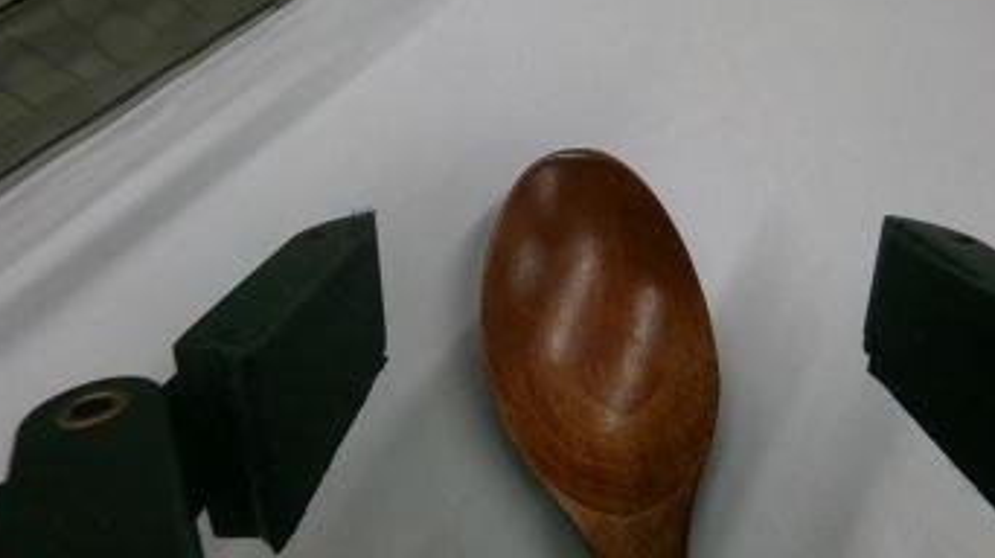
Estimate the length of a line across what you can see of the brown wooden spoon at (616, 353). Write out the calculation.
Actual size ≈ 4.2 cm
Edges: (484, 353), (717, 353)
Size in pixels = 717 − 484 = 233 px
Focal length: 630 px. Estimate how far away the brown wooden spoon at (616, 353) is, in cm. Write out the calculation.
Depth = focal length × actual size / size in pixels = 630 × 4.2 / 233 = 11.4 cm
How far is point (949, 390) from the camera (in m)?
0.073
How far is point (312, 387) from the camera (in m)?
0.070
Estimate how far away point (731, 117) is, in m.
0.157
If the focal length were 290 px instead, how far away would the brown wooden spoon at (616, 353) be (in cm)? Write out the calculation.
Depth = focal length × actual size / size in pixels = 290 × 4.2 / 233 = 5.2 cm
